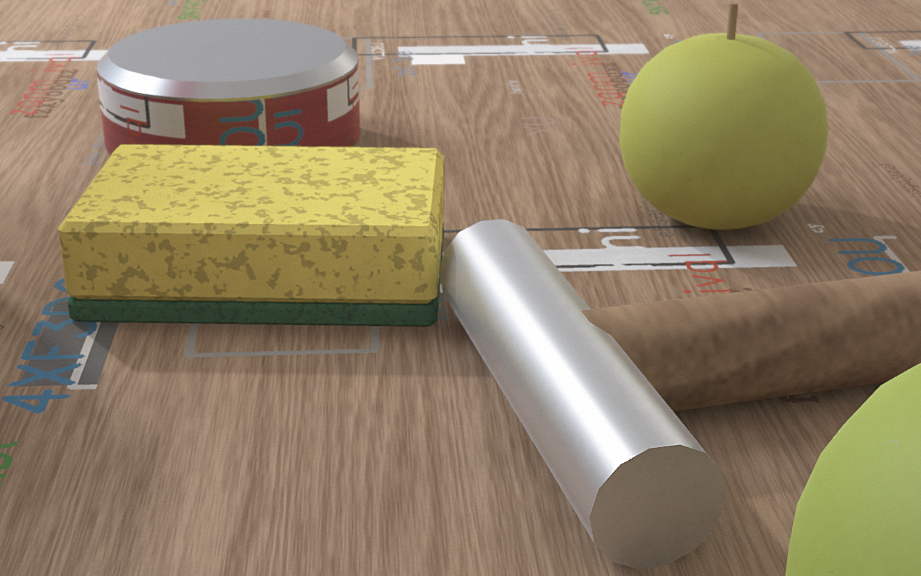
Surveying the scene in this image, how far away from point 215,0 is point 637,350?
42.5 centimetres

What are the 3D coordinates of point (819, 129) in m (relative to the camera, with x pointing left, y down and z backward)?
(-0.100, -0.044, -0.387)

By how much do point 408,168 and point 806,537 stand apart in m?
0.206

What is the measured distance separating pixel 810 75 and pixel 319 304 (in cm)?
15.5

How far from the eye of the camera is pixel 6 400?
31.5 centimetres

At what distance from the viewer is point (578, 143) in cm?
47.7

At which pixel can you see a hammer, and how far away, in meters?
(683,354), 0.296 meters

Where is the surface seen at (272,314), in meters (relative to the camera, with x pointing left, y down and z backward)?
(0.047, 0.007, -0.348)

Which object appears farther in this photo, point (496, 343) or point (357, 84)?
point (357, 84)

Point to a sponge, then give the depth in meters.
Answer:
(258, 236), 0.339 meters

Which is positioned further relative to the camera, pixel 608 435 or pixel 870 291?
pixel 870 291

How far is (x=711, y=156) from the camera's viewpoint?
1.239ft

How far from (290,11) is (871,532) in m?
0.510

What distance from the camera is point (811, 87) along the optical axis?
1.269 ft

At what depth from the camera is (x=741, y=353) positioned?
0.983 ft

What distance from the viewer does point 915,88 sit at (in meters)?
0.539

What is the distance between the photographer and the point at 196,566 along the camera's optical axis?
10.23 inches

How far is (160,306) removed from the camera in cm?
34.8
